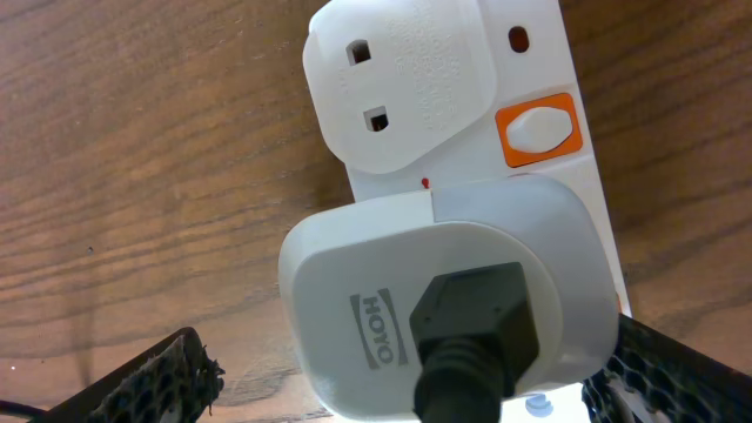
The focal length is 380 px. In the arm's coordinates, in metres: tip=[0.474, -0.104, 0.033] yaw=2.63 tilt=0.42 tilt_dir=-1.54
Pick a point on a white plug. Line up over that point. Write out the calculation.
White plug: at (341, 294)
Going straight down, the gripper lands at: (371, 349)
Error right in the image: about -0.002 m
Error up in the image: about 0.018 m
Image right, in the arm's axes = (cos(yaw), sin(yaw)) = (cos(2.63), sin(2.63)) = (-0.872, 0.490)
Image up, in the arm's axes = (-sin(yaw), cos(yaw)) = (-0.490, -0.872)
Move = error right * image right + error up * image up = -0.002 * (-0.872, 0.490) + 0.018 * (-0.490, -0.872) = (-0.007, -0.017) m
New position = tip + move = (0.474, -0.104) + (-0.007, -0.017) = (0.467, -0.121) m
Length of the move = sqrt((-0.007)^2 + (-0.017)^2) = 0.018 m
Lined up already (within 0.02 m)? 0.018 < 0.02, so yes
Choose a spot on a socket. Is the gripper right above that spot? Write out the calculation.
Socket: at (552, 71)
Going straight down, the gripper lands at: (371, 349)
Error right in the image: about 0.043 m
Error up in the image: about 0.070 m
Image right, in the arm's axes = (cos(yaw), sin(yaw)) = (cos(2.63), sin(2.63)) = (-0.872, 0.490)
Image up, in the arm's axes = (-sin(yaw), cos(yaw)) = (-0.490, -0.872)
Move = error right * image right + error up * image up = 0.043 * (-0.872, 0.490) + 0.070 * (-0.490, -0.872) = (-0.072, -0.040) m
New position = tip + move = (0.474, -0.104) + (-0.072, -0.040) = (0.402, -0.144) m
Length of the move = sqrt((-0.072)^2 + (-0.040)^2) = 0.082 m
Lined up (within 0.02 m)? 0.082 >= 0.02, so no
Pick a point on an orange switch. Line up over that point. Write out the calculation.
Orange switch: at (539, 129)
Going straight down, the gripper lands at: (371, 349)
Error right in the image: about 0.041 m
Error up in the image: about 0.055 m
Image right, in the arm's axes = (cos(yaw), sin(yaw)) = (cos(2.63), sin(2.63)) = (-0.872, 0.490)
Image up, in the arm's axes = (-sin(yaw), cos(yaw)) = (-0.490, -0.872)
Move = error right * image right + error up * image up = 0.041 * (-0.872, 0.490) + 0.055 * (-0.490, -0.872) = (-0.063, -0.028) m
New position = tip + move = (0.474, -0.104) + (-0.063, -0.028) = (0.411, -0.132) m
Length of the move = sqrt((-0.063)^2 + (-0.028)^2) = 0.069 m
Lined up already (within 0.02 m)? 0.069 >= 0.02, so no
